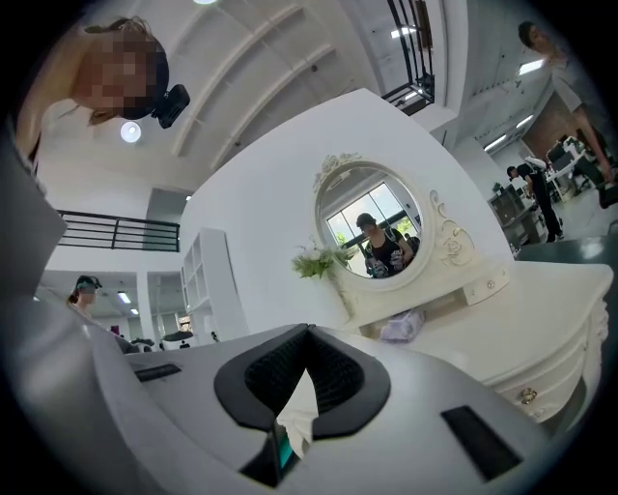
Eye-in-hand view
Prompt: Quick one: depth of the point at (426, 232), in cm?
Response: 45.5

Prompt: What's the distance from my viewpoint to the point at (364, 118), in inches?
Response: 24.2

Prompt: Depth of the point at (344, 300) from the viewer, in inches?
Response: 23.7

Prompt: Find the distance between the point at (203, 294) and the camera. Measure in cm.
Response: 110.5

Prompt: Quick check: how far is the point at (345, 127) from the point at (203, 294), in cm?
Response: 165.5

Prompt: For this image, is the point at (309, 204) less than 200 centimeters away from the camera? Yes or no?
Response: Yes.

